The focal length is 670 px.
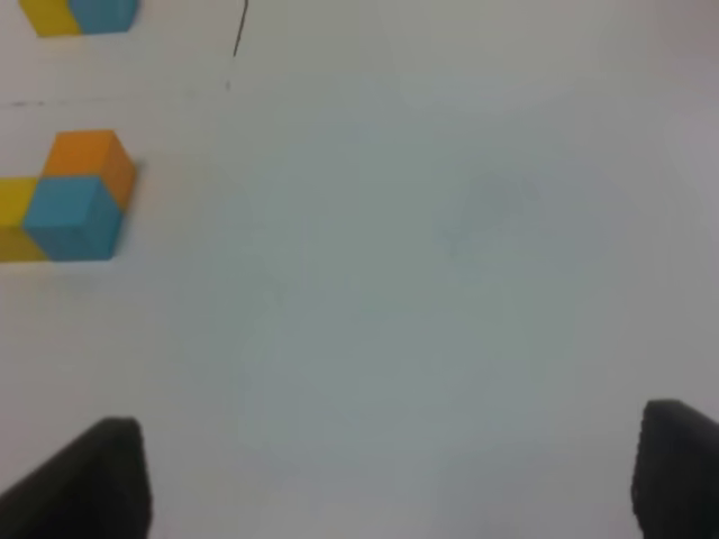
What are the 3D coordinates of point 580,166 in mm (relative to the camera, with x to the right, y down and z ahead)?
(146, -70, 444)

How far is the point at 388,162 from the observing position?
0.468 m

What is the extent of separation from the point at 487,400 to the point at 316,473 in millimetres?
98

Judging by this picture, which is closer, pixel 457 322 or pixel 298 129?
pixel 457 322

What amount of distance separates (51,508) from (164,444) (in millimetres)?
295

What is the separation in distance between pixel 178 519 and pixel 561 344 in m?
0.222

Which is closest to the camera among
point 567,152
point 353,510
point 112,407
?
point 353,510

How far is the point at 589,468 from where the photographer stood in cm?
33.5

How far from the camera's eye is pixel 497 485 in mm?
336

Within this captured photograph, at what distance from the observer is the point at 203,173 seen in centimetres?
48.5

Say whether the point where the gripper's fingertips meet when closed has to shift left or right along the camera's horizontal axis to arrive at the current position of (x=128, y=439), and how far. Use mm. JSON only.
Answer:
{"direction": "left", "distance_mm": 42}

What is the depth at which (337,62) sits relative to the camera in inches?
21.04

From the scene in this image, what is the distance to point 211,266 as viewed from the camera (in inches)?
17.17

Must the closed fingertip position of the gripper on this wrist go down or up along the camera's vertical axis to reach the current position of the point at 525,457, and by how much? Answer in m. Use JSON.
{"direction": "down", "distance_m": 0.062}

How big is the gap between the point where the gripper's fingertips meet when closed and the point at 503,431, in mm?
247

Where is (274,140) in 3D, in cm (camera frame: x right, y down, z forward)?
(-6.0, -9.7, 49.4)

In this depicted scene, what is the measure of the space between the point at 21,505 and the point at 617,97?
47.1cm

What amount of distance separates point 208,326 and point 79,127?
225 mm

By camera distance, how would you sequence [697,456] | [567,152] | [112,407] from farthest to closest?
[567,152] > [112,407] > [697,456]

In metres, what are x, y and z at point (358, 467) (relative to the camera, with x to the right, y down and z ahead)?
(0.001, 0.100, 0.350)

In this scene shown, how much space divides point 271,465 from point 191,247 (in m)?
0.162

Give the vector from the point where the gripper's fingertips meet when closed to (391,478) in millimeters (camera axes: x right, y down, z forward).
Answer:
(13, 73, 224)

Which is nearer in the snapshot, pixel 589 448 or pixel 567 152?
pixel 589 448

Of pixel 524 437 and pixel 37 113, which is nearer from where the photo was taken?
pixel 524 437

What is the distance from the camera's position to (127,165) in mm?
472

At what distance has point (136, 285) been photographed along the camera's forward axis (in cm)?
43.5

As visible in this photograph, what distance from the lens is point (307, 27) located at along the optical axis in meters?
0.565
